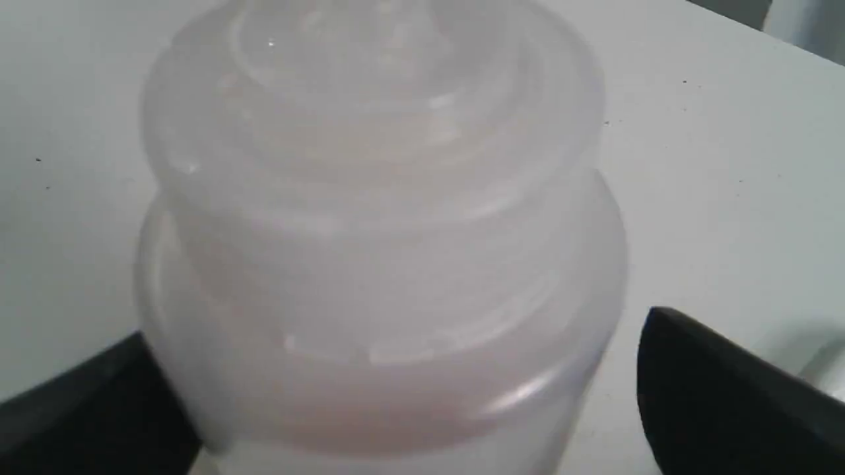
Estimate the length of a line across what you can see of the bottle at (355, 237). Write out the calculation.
Real size ~ 22.7 cm
Endpoints: (140, 237), (625, 237)
Size in the image = 625 - 140 = 485 px
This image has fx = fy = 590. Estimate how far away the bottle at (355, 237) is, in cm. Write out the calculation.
Depth = focal length * real size / size in the image = 590 * 22.7 / 485 = 27.6 cm
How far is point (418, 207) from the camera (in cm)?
27.8
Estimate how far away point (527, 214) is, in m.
0.28
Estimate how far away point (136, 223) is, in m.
0.28
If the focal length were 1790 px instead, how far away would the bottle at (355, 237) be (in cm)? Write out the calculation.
Depth = focal length * real size / size in the image = 1790 * 22.7 / 485 = 83.8 cm
